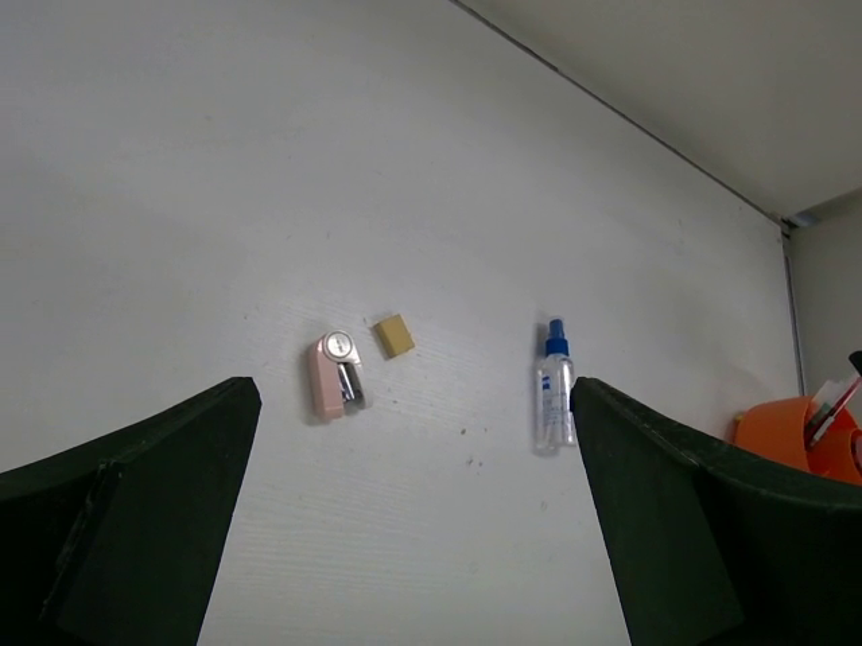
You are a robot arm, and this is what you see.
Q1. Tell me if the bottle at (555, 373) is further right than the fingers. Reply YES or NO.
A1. YES.

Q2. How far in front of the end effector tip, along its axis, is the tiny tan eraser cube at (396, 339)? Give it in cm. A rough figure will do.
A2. 19

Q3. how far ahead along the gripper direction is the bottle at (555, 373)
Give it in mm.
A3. 207

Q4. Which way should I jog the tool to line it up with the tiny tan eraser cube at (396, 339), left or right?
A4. left

